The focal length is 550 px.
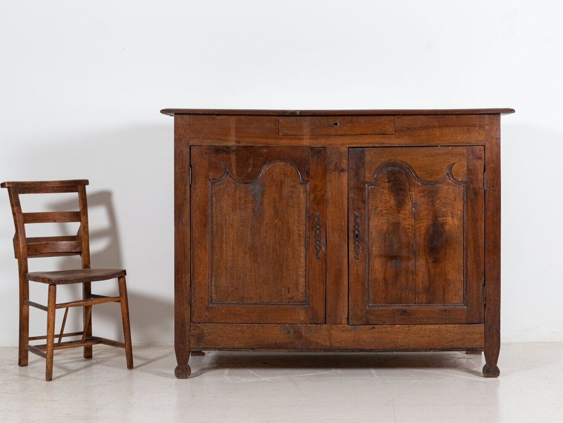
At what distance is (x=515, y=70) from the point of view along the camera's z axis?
329 cm

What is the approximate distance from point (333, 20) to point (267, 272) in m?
1.62

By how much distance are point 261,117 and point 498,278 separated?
1.37 m

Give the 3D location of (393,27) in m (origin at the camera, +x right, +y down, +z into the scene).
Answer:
(0.67, -1.10, 3.30)

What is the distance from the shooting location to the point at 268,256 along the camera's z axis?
8.69 ft

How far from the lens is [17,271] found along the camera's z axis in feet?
11.1

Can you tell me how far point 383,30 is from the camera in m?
3.30

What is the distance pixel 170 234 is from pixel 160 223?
0.31ft

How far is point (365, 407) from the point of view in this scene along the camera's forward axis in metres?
2.29

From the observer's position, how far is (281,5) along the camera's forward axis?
331cm

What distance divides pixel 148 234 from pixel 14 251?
73 cm

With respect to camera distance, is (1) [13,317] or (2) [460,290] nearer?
(2) [460,290]

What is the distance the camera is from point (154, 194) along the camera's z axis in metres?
3.34

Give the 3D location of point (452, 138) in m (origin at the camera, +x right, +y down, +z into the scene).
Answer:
(0.81, -0.34, 2.60)

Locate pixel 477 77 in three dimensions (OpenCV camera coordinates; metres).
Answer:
(1.17, -0.80, 3.29)

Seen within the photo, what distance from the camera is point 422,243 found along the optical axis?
263 cm

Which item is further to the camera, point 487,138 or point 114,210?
point 114,210

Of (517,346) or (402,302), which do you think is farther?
(517,346)

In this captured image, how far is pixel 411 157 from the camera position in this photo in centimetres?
261

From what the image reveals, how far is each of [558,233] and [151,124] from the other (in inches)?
100

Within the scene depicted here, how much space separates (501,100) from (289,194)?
5.09ft
